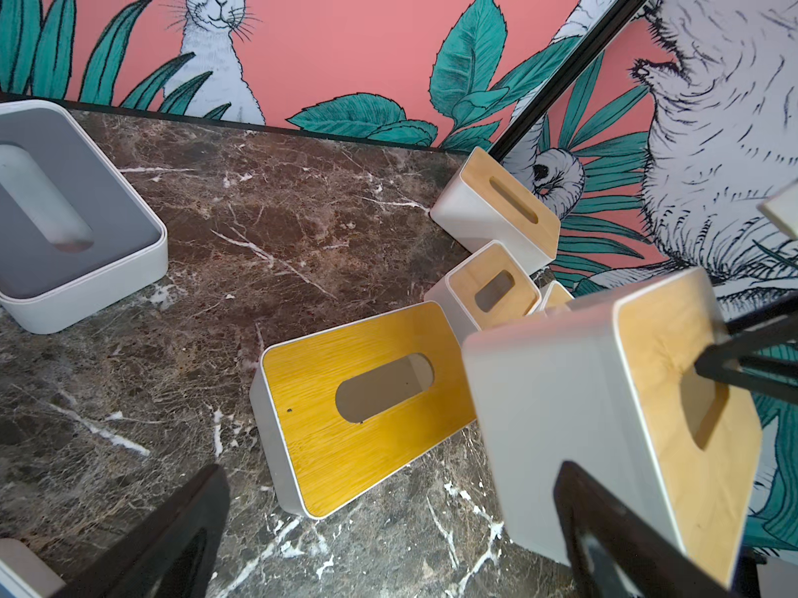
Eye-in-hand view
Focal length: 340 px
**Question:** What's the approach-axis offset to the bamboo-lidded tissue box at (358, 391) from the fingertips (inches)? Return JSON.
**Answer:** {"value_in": 6.4}

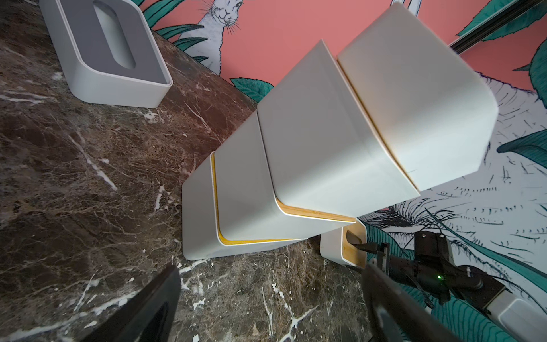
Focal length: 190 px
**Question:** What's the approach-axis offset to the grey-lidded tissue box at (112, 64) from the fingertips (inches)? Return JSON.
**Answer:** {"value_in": 9.3}

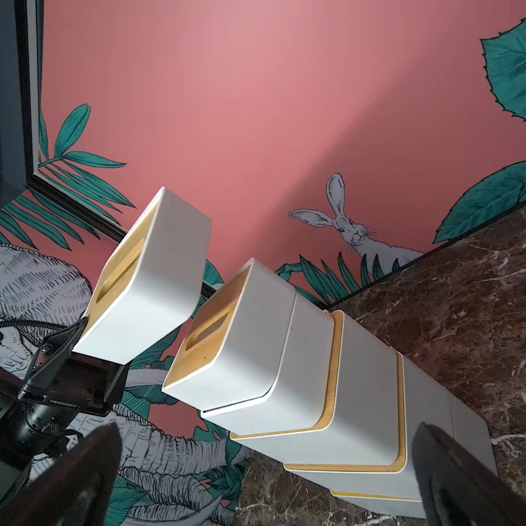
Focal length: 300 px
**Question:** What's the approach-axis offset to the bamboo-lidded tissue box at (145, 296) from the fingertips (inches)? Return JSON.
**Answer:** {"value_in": 5.2}

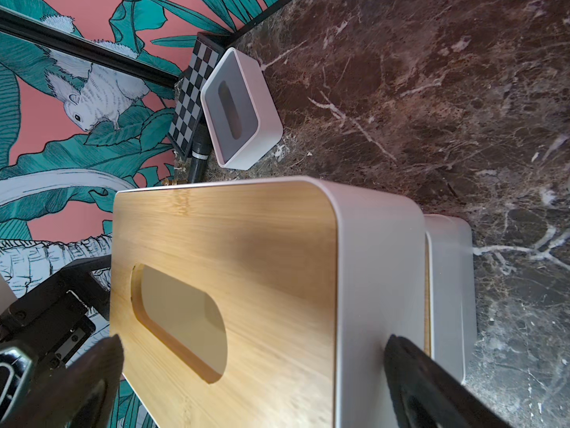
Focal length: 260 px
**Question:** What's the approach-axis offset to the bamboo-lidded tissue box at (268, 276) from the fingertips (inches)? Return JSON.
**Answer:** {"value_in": 0.4}

